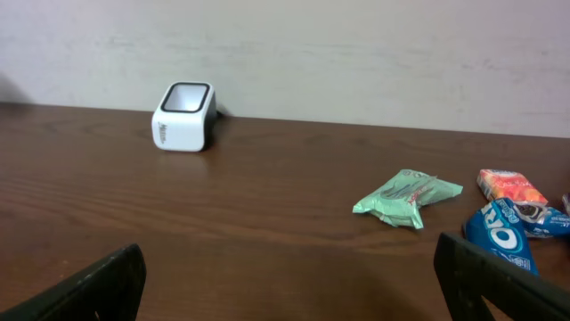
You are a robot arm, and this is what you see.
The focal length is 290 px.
Input: Estimate the distance from the camera to point (x=404, y=94). No need to be exact. Write numbers in words.
Output: Fifty-five centimetres
Input: Estimate the distance from the camera to point (x=325, y=256). No need to be exact. Write numbers in words.
Output: Thirty-one centimetres
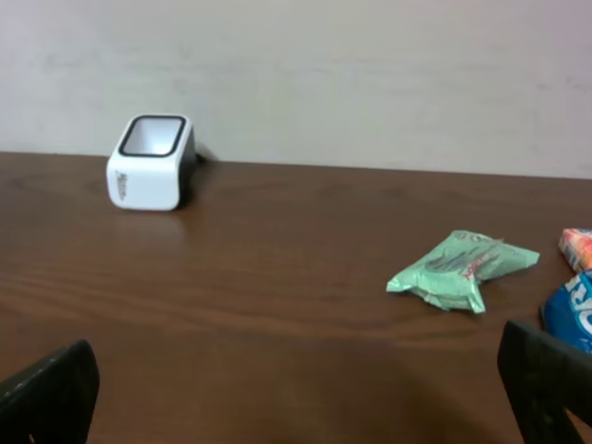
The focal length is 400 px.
Input: Estimate the distance from the camera to point (x=527, y=311). No need to be exact. Write numbers in words.
Output: Thirty-five centimetres
Input: Estimate the distance from the camera to point (x=30, y=169). No need to be exact. Write numbers in words.
Output: Fifty-eight centimetres
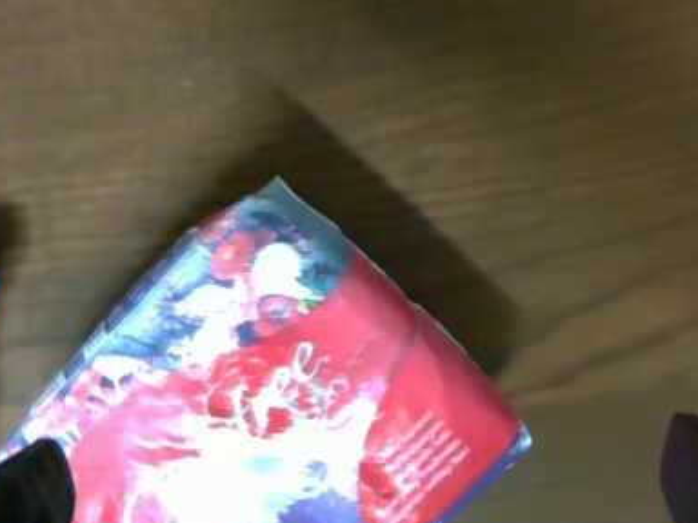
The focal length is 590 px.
Input: Estimate the distance from the camera to point (x=173, y=13). No need to be exact. Write numbers in words.
Output: Twenty-one centimetres
Input: Estimate the distance from the camera to point (x=595, y=217). No need to be exact. Write numbers in words.
Output: Twenty-three centimetres
